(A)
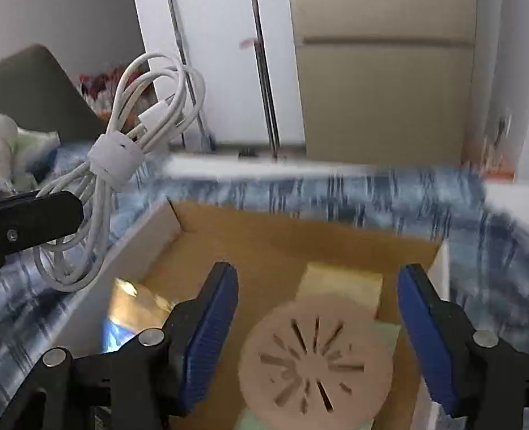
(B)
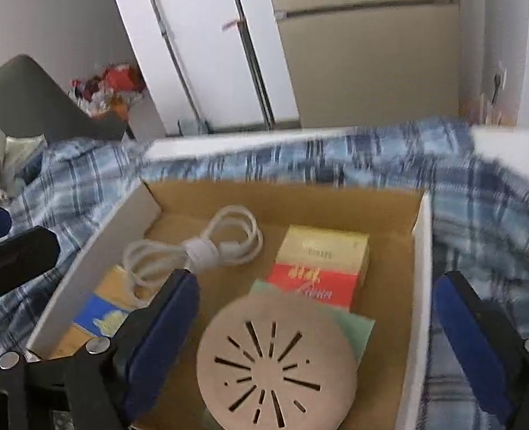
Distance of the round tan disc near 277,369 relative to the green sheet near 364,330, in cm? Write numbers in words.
five centimetres
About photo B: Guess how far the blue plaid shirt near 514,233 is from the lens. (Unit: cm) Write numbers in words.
nineteen centimetres
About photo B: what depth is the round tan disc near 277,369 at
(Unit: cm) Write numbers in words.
fifteen centimetres
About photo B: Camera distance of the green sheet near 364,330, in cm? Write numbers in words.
sixteen centimetres
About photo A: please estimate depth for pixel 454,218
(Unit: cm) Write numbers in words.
twenty-seven centimetres
